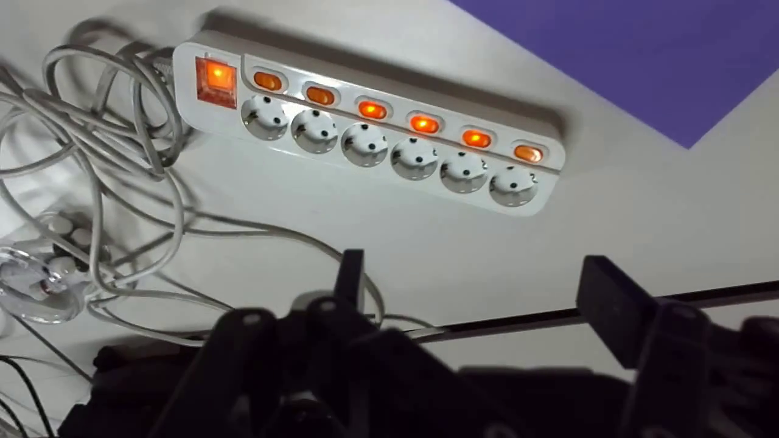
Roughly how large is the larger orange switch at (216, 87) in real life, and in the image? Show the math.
Physical span ~ 3.3 cm
Edges: (216, 60), (216, 104)
Apparent span = 104 - 60 = 44 px
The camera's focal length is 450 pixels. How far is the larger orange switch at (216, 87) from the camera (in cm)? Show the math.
Depth = focal length * physical span / apparent span = 450 * 3.3 / 44 = 33.8 cm
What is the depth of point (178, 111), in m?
0.376
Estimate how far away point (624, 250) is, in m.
0.439
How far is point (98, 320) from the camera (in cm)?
59.8
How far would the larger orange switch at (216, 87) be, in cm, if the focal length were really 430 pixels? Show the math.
Depth = focal length * physical span / apparent span = 430 * 3.3 / 44 = 32.2 cm
